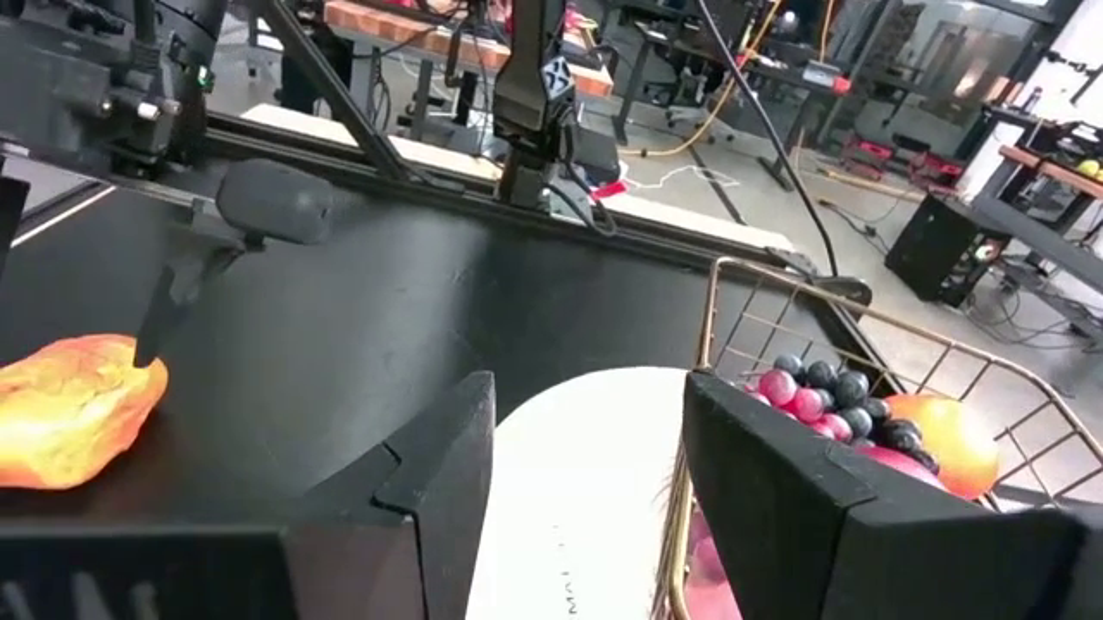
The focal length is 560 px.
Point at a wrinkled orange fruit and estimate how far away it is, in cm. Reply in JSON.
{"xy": [78, 396], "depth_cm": 25.4}
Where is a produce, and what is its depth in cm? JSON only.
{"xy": [959, 445], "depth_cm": 31.7}
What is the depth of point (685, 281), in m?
0.617
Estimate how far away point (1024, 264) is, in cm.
315.0
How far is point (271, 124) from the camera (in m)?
0.651
